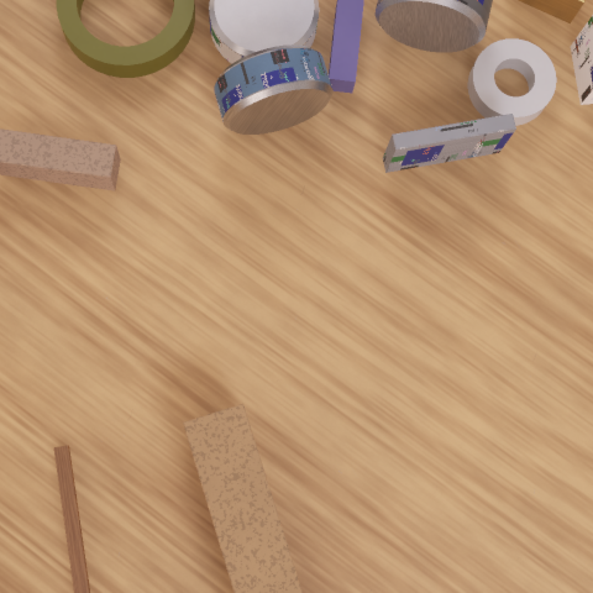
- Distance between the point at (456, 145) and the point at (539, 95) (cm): 8.8 centimetres
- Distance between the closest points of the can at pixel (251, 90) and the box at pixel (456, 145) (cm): 5.4 centimetres
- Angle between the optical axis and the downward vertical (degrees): 12 deg
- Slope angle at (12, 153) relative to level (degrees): 0 deg
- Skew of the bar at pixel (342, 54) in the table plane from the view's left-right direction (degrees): 84 deg
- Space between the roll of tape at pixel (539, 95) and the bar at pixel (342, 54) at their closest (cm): 9.0 centimetres
